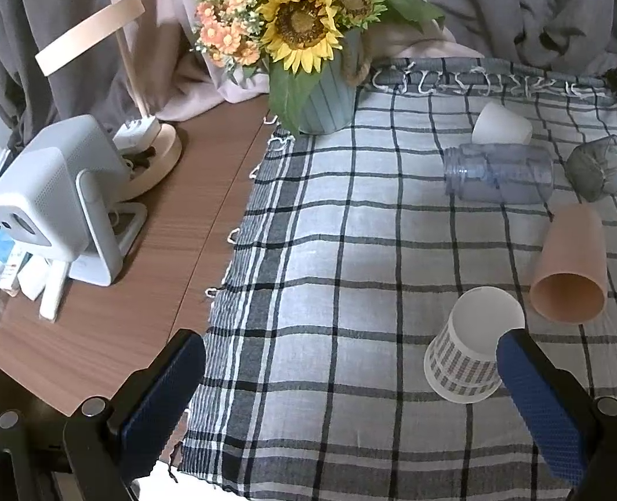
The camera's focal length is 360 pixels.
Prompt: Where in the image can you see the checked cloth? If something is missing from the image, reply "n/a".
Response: 355,278

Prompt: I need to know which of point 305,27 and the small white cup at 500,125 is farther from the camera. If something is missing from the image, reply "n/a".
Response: small white cup at 500,125

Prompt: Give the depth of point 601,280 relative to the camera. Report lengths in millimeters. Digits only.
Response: 220

